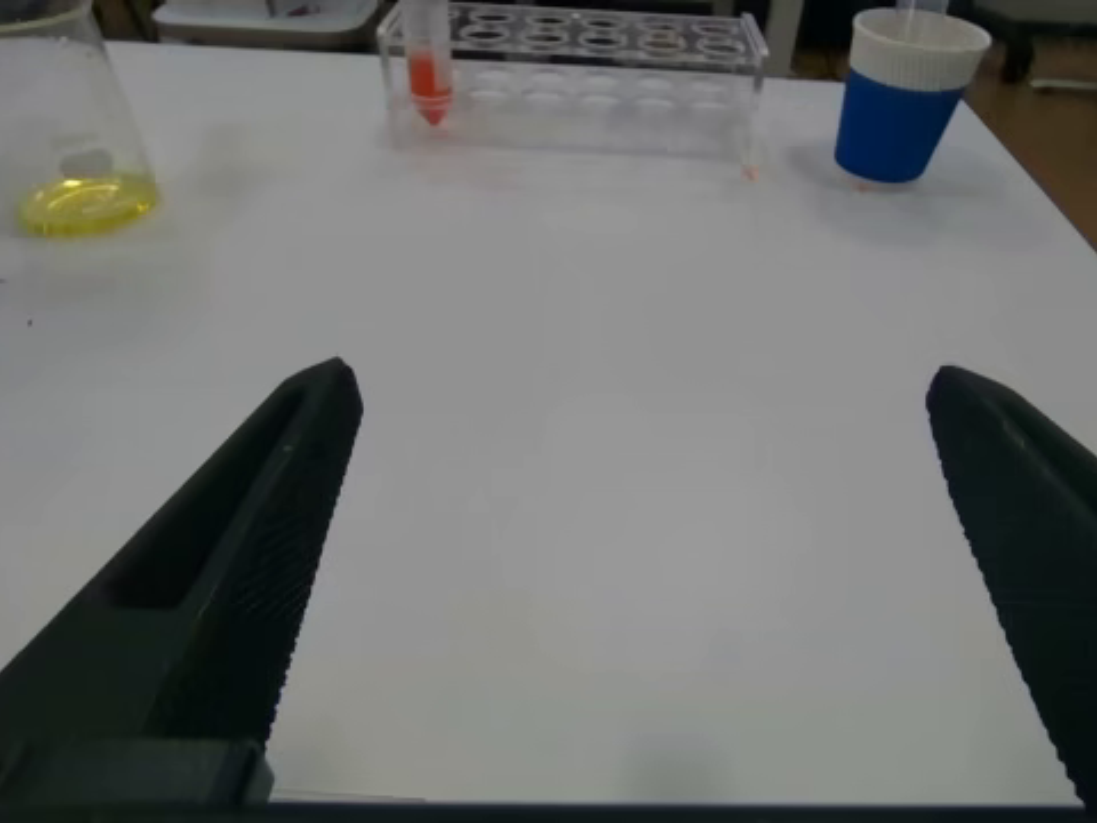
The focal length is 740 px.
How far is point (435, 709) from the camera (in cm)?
22.8
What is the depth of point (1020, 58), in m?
2.630
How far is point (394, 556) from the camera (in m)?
0.267
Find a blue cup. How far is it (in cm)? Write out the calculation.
Position in the image: (917, 53)
Edge pixels: (847, 88), (955, 105)
Apparent size = √((955 − 847)² + (105 − 88)²) = 109 px
Actual size ≈ 6.4 cm
Distance = focal length × actual size ÷ apparent size = 740 × 6.4 ÷ 109 = 43.4 cm
